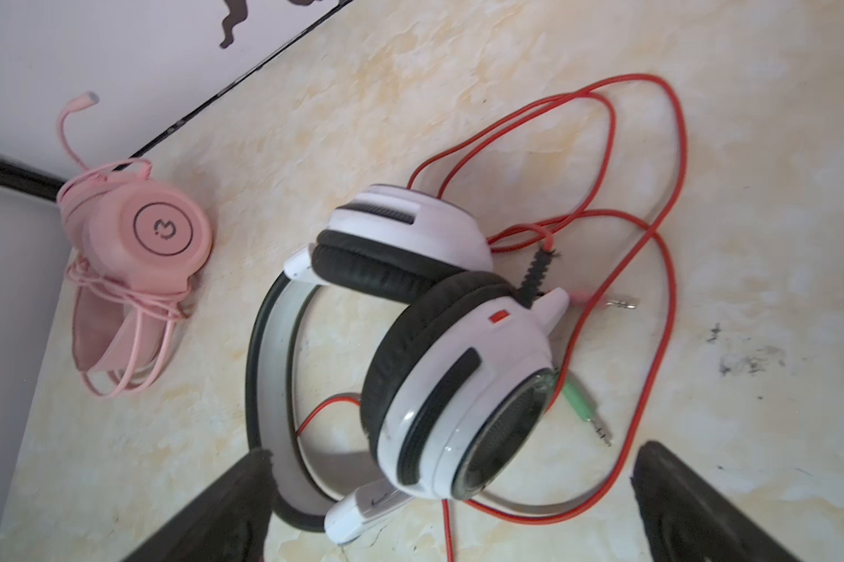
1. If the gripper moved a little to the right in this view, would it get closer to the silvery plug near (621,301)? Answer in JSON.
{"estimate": "yes"}
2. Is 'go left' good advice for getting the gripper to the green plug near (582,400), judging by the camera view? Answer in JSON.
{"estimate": "no"}
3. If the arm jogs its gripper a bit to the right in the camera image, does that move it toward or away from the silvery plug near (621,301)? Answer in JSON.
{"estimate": "toward"}
